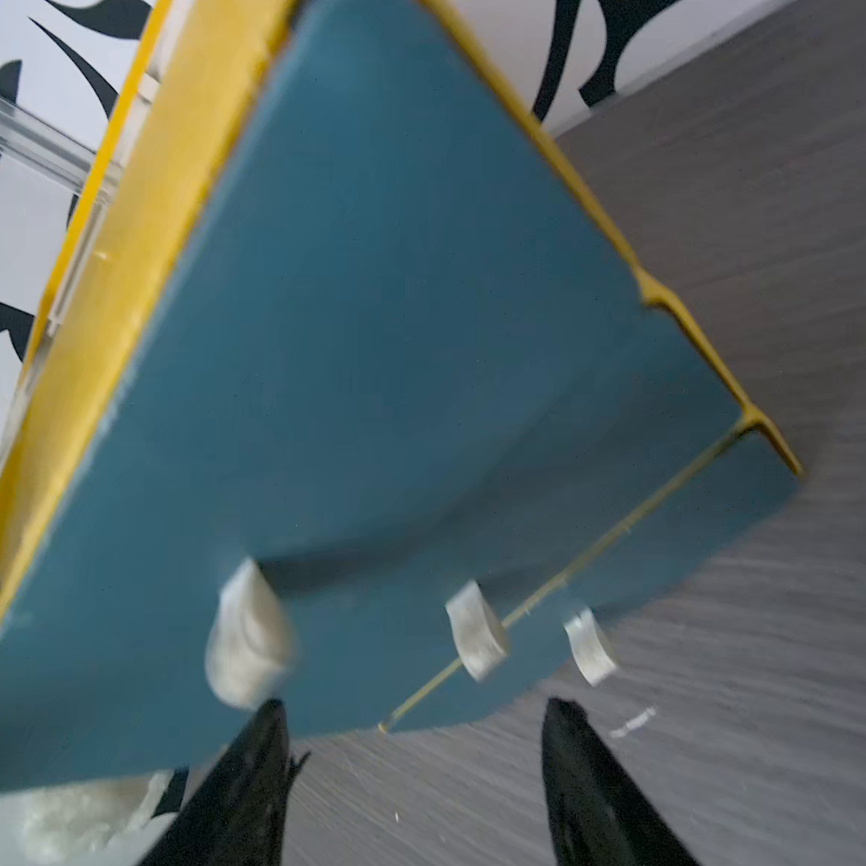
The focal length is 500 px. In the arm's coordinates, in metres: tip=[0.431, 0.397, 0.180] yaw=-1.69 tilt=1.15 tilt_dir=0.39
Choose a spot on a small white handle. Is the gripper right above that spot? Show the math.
Small white handle: at (476, 631)
Spot straight below the gripper: (733, 715)
Error right in the image ~ -0.022 m
Error up in the image ~ 0.021 m
Image right, in the arm's axes = (cos(yaw), sin(yaw)) = (cos(-1.69), sin(-1.69)) = (-0.119, -0.993)
Image up, in the arm's axes = (-sin(yaw), cos(yaw)) = (0.993, -0.119)
Move = error right * image right + error up * image up = -0.022 * (-0.119, -0.993) + 0.021 * (0.993, -0.119) = (0.023, 0.019) m
New position = tip + move = (0.431, 0.397) + (0.023, 0.019) = (0.454, 0.416) m
Distance to move = sqrt(0.023**2 + 0.019**2) = 0.030 m
Lined up (within 0.02 m)? 0.030 >= 0.02, so no
